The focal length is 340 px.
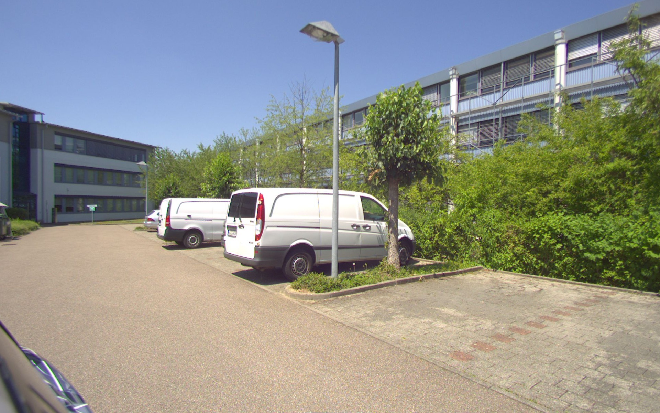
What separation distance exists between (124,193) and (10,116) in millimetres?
15049

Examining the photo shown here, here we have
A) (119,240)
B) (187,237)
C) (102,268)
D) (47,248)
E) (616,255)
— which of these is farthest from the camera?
(119,240)

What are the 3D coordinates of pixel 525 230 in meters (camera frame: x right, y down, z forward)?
(4.60, 0.55, 7.86)

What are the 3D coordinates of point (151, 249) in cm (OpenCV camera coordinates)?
(-661, 163, 1306)

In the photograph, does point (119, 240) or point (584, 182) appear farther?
point (119, 240)

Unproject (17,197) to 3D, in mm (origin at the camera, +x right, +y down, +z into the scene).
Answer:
(-28696, -744, 32049)

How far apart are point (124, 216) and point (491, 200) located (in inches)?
1799

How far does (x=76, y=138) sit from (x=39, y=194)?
7.13 meters

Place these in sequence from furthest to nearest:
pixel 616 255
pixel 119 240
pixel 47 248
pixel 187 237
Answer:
1. pixel 119 240
2. pixel 47 248
3. pixel 187 237
4. pixel 616 255

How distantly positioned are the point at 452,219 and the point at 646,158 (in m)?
4.09

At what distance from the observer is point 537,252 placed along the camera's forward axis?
7.65 m

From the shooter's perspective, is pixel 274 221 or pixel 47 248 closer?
pixel 274 221

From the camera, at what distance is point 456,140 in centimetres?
1534

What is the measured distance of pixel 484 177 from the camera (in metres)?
9.91

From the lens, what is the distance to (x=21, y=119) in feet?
103

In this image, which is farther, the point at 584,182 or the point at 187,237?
the point at 187,237

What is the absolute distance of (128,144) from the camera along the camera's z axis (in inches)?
1752

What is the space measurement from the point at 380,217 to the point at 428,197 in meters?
7.62

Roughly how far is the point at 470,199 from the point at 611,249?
13.5ft

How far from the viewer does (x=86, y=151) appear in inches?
1536

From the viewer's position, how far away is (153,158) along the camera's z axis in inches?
1556

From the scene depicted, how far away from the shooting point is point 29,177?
34170 mm

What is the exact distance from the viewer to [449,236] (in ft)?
30.0
